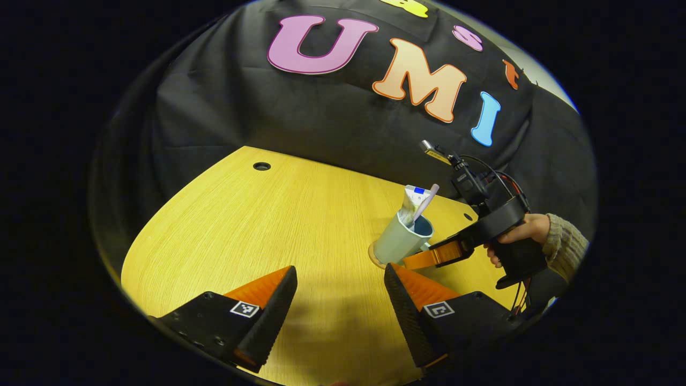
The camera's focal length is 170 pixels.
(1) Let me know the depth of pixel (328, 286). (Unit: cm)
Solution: Approx. 25.7 cm.
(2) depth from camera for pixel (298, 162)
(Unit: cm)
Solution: Approx. 58.6 cm.
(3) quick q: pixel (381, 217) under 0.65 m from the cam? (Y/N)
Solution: Y.
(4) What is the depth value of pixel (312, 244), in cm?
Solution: Approx. 32.3 cm.
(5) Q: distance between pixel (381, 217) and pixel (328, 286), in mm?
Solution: Approx. 271 mm.
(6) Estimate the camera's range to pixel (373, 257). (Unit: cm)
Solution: Approx. 32.7 cm.
